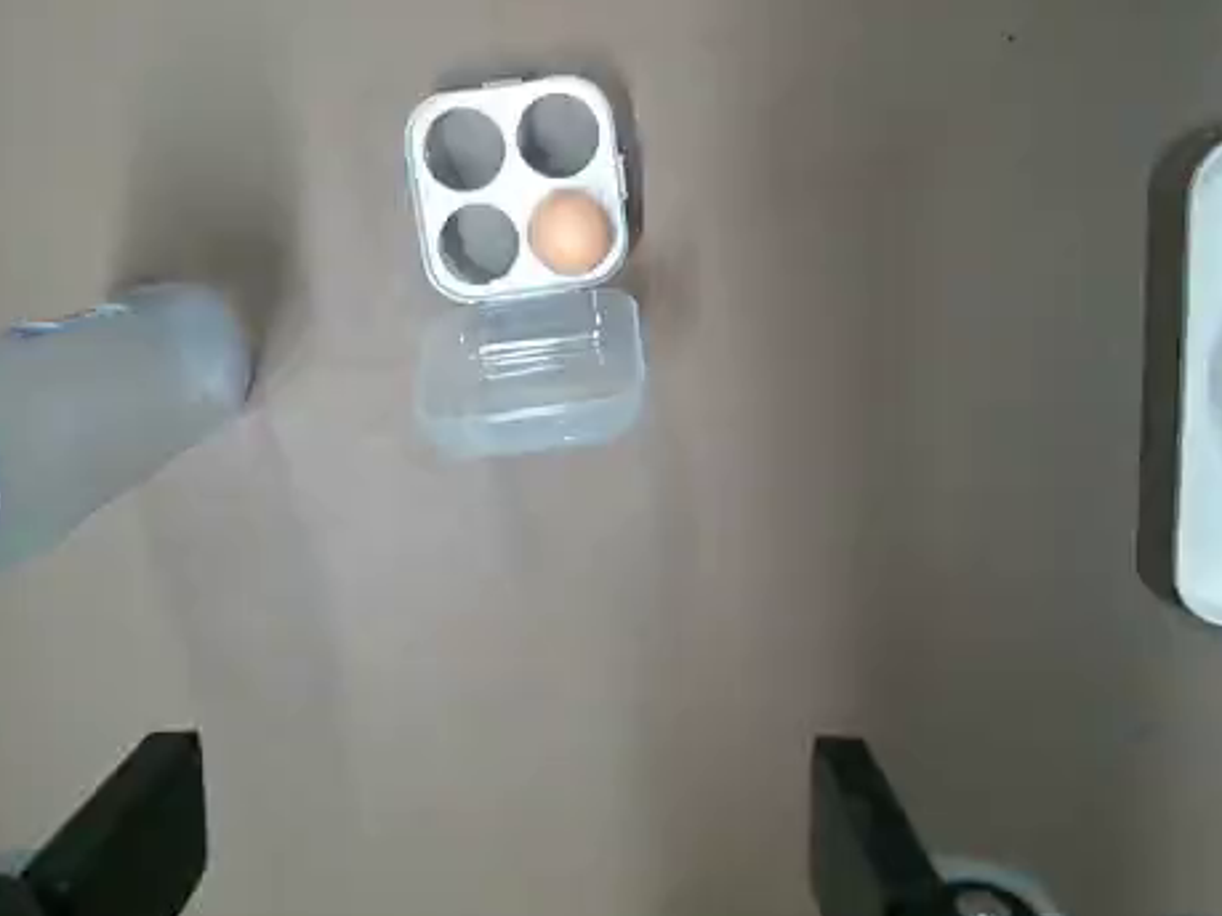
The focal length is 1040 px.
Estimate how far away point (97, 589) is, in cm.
60.1
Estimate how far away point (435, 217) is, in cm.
51.9
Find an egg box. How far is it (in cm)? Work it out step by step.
Position in the image: (531, 368)
Edges: (427, 275), (623, 256)
Size in pixels = √((623 − 427)² + (275 − 256)²) = 197 px
True size ≈ 10.0 cm
Distance = focal length × true size ÷ size in pixels = 1040 × 10.0 ÷ 197 = 52.8 cm
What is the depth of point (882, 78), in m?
0.520
